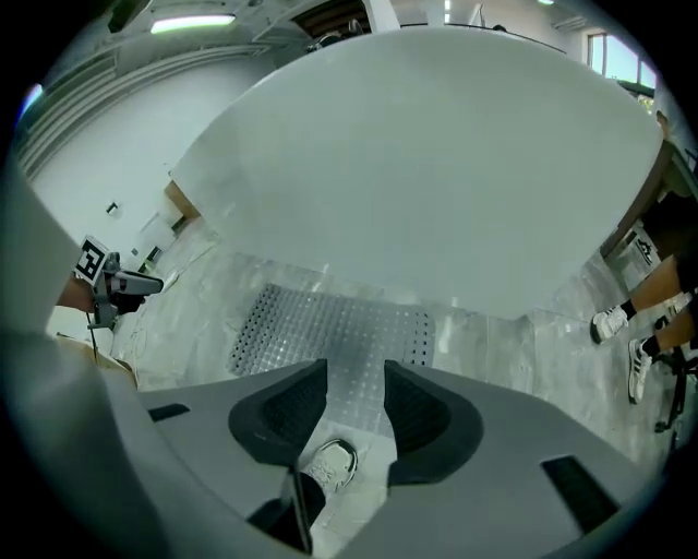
Depth to the mat @ (x=328, y=322), please.
Answer: 53.4 centimeters.
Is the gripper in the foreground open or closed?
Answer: Open
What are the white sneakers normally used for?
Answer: Wearing on the feet
Find the distance between pixel (x=389, y=268) and the mat @ (x=328, y=322).
Answer: 26.5 centimeters.
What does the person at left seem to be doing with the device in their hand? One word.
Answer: Holding
